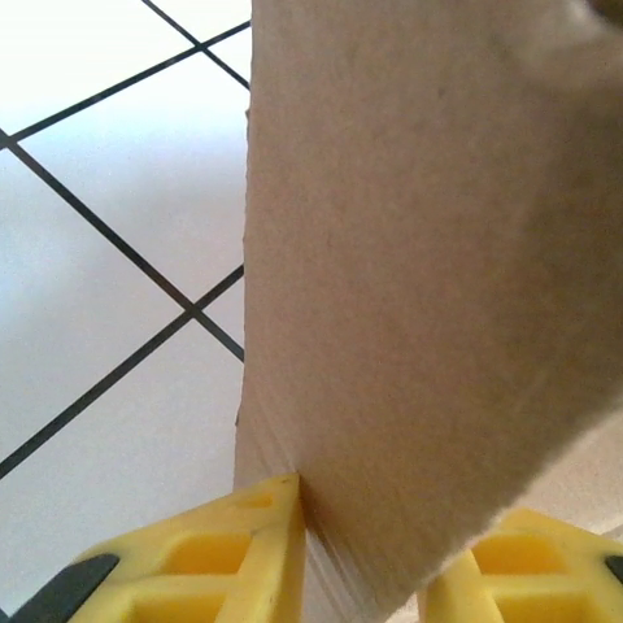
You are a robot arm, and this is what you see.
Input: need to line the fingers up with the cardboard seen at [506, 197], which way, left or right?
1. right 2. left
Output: 1.
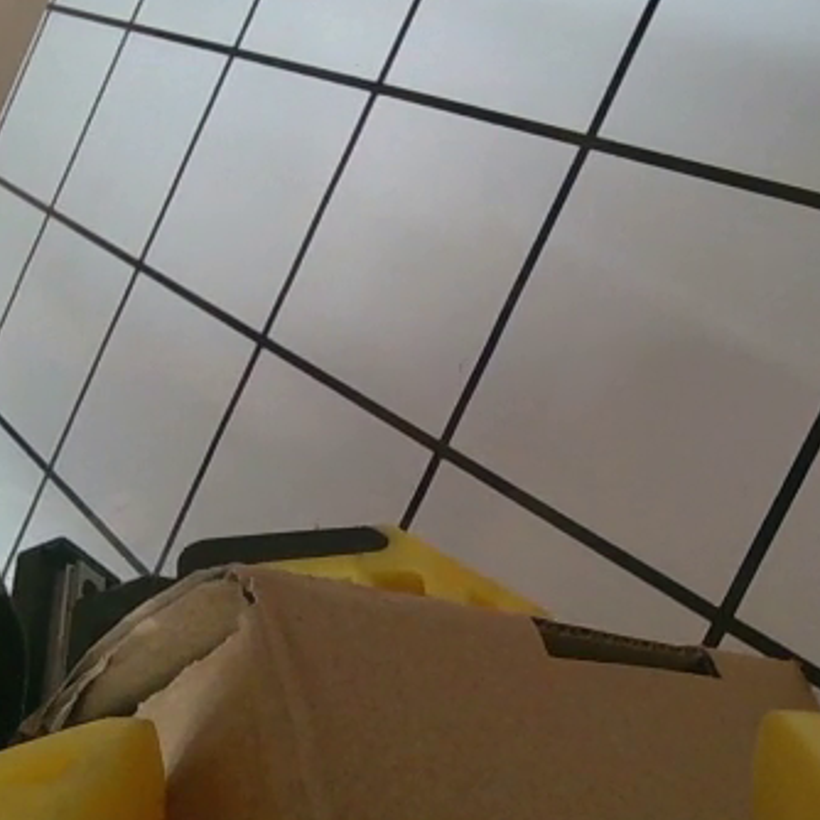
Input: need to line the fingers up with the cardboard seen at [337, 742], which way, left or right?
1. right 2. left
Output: 2.
